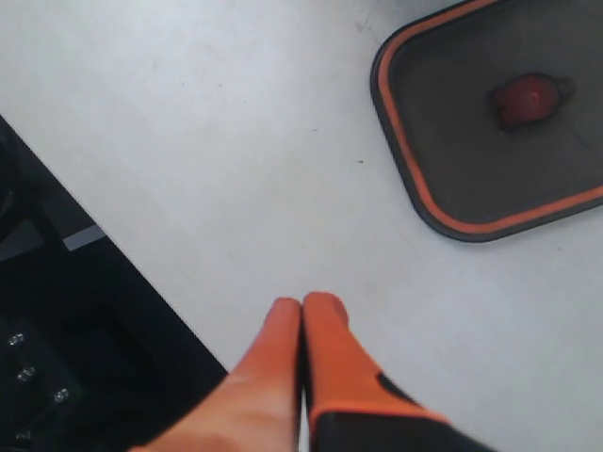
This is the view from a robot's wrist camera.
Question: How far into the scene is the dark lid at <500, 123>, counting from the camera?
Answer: Around 30.9 centimetres.

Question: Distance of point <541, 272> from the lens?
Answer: Around 30.0 centimetres.

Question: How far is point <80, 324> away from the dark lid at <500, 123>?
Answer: Around 43.0 centimetres.

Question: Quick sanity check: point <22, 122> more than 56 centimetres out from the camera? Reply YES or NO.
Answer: NO.

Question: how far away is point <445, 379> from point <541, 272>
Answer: Around 9.3 centimetres.

